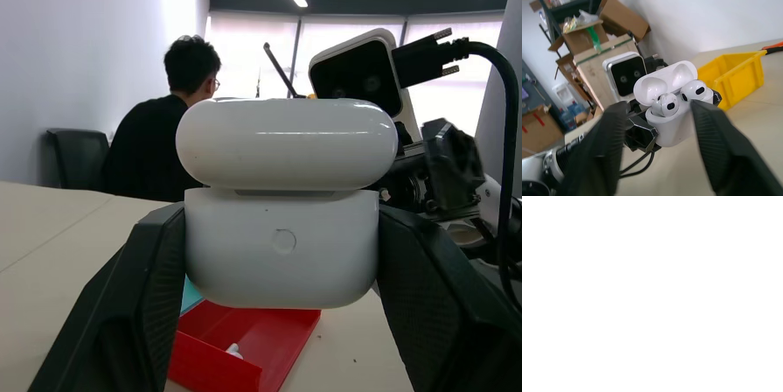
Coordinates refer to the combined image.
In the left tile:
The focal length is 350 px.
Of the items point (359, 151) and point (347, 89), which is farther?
point (347, 89)

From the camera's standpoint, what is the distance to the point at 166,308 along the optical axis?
0.074 metres

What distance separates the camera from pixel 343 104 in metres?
0.084

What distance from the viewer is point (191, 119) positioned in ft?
0.280

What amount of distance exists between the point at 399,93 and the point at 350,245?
0.426 ft

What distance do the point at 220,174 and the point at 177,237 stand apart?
19mm

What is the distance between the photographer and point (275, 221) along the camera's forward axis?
0.085m

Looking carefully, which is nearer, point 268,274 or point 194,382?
point 268,274

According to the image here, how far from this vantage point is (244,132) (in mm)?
78

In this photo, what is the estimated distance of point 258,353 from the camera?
313 millimetres

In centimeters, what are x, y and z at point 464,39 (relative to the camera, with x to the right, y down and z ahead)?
(9.6, -7.4, 16.3)

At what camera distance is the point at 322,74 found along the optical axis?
19.4cm

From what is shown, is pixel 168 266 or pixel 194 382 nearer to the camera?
pixel 168 266

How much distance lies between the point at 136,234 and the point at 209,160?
0.023 metres

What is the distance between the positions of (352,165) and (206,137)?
0.034m

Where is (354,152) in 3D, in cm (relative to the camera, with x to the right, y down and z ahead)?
(2.1, -1.0, 7.8)

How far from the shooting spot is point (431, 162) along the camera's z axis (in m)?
0.163

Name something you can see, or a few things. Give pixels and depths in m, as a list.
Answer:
- white case (280, 247): 0.086 m
